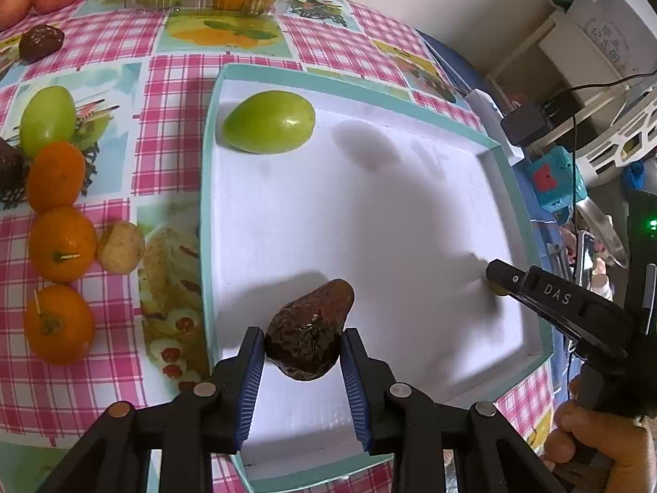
Question: Could you work out the distance between the dark brown wrinkled fruit located at (x=302, y=338) and the green fruit located at (x=271, y=122)?
Answer: The distance from the dark brown wrinkled fruit located at (x=302, y=338) to the green fruit located at (x=271, y=122) is 4.2 inches.

Question: Could you tell me the width of the dark brown wrinkled fruit located at (x=302, y=338)?
Answer: The real width of the dark brown wrinkled fruit located at (x=302, y=338) is roughly 1.1 inches.

Question: At what distance from the camera does the green fruit located at (x=271, y=122) appear?
Answer: The distance from the camera to the green fruit located at (x=271, y=122) comes out to 5.4 inches.

Question: Which is farther from the spot the photo was taken from, the white tray or the dark brown wrinkled fruit located at (x=302, y=338)?
Answer: Comparing how far the white tray and the dark brown wrinkled fruit located at (x=302, y=338) are from the camera, the farther is the white tray.

